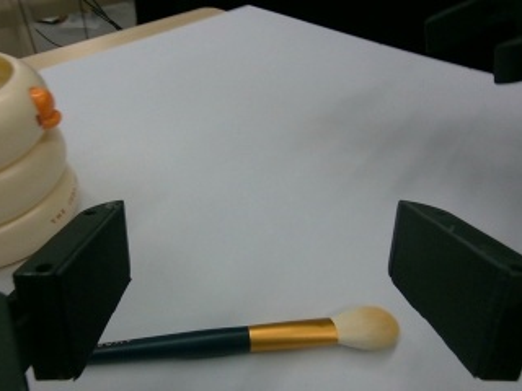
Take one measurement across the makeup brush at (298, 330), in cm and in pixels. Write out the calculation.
Actual size ≈ 13.9 cm
Edge pixels: (133, 339), (399, 326)
Apparent size = √((399 - 133)² + (339 - 326)²) = 266 px
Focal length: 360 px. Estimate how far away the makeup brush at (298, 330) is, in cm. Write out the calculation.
Depth = focal length · actual size / apparent size = 360 · 13.9 / 266 = 18.8 cm
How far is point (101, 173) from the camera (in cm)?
28.2
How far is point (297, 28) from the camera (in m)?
0.575
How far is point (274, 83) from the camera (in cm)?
41.9
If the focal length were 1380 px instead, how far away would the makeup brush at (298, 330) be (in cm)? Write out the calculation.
Depth = focal length · actual size / apparent size = 1380 · 13.9 / 266 = 72.1 cm
